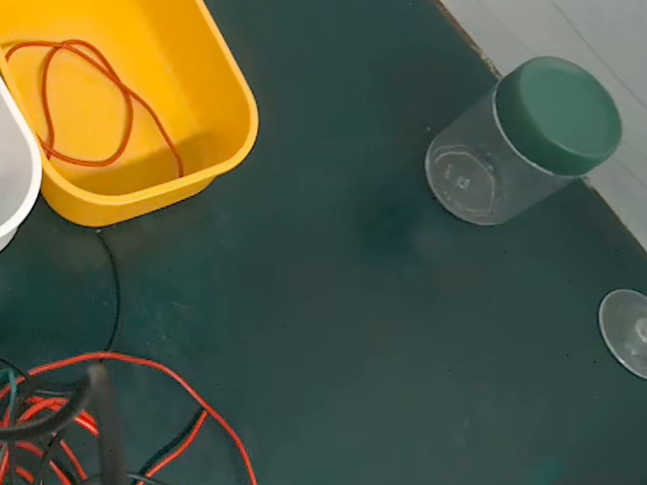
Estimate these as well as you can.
- is the point at (224,23) more distant from the lens than the point at (415,25)
Reply YES or NO.
- NO
- How far back from the lens is the point at (251,281) (cm)?
- About 47.7 cm
- How much farther away does the point at (612,285) sit than the point at (595,160) (cm)?
- About 12.5 cm
- Is the point at (194,252) out past 100 cm from the camera? Reply YES or NO.
- NO
